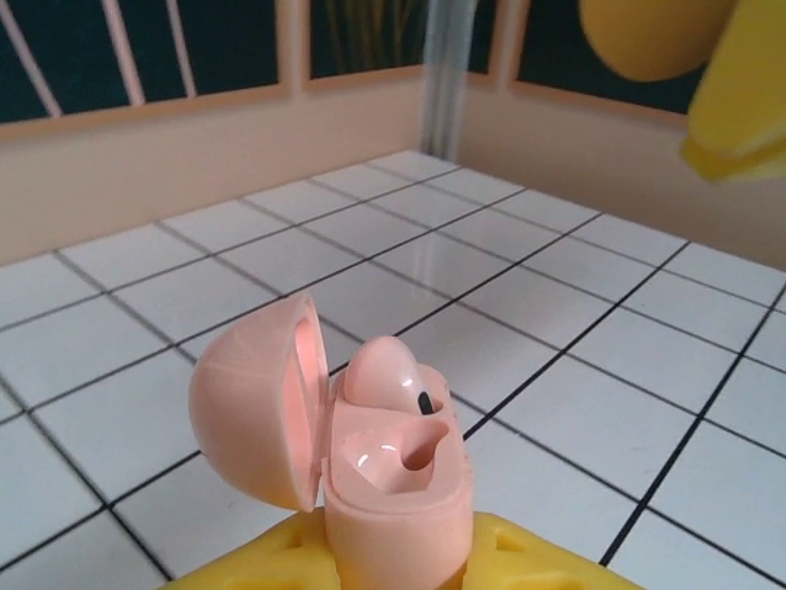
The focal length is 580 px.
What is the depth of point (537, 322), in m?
0.461
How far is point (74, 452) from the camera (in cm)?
32.0
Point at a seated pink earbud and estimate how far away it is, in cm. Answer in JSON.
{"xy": [380, 379], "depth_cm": 9.1}
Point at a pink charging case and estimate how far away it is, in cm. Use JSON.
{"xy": [277, 431], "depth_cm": 6.7}
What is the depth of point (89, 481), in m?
0.304
